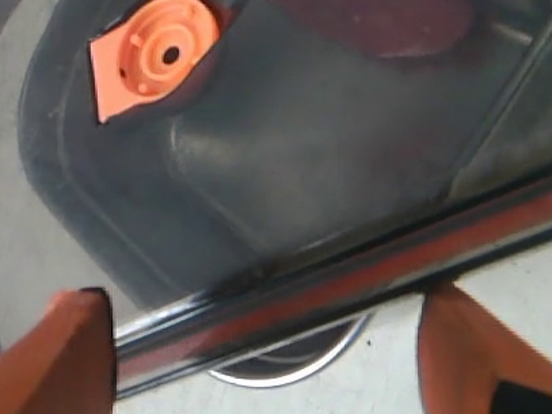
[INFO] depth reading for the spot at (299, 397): 22.3 cm
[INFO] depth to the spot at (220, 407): 24.0 cm
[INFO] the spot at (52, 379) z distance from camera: 8.9 cm
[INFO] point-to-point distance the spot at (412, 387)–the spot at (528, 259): 5.0 cm
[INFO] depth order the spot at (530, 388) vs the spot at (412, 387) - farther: the spot at (412, 387)
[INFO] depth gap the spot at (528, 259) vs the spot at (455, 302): 8.5 cm
